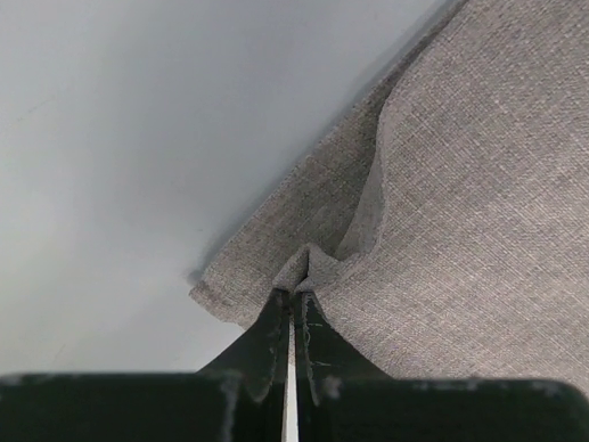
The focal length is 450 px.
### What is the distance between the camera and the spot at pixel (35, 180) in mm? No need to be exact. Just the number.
128

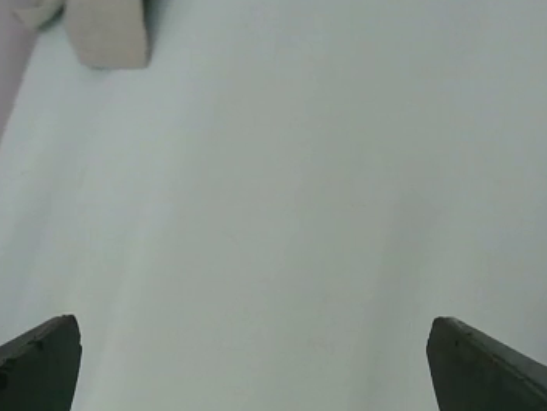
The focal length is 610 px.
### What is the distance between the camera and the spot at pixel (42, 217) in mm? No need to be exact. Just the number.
721

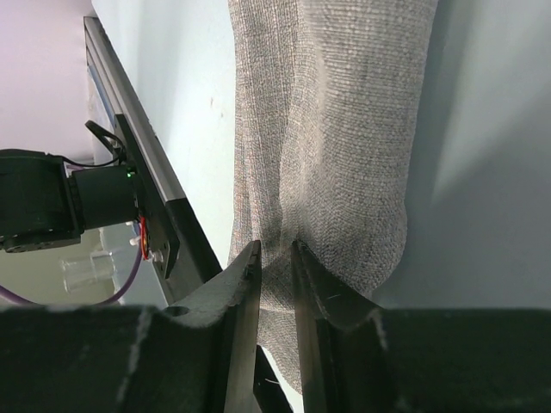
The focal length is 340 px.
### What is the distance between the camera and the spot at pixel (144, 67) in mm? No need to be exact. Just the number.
303

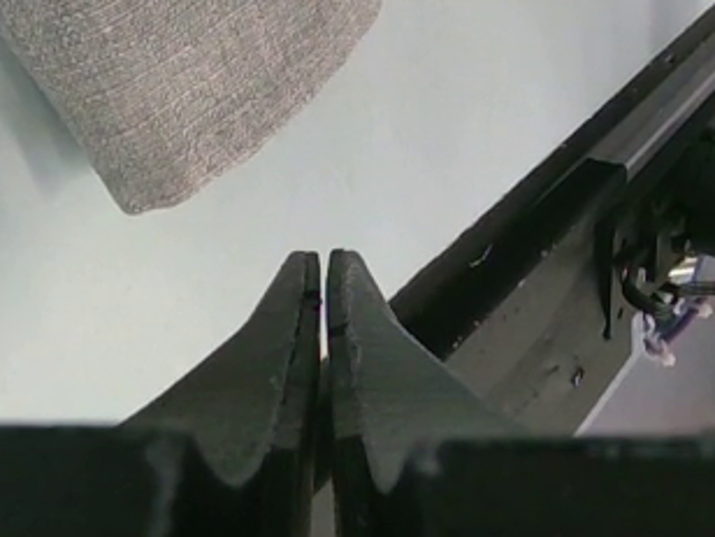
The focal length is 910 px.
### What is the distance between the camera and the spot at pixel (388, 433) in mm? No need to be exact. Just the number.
80

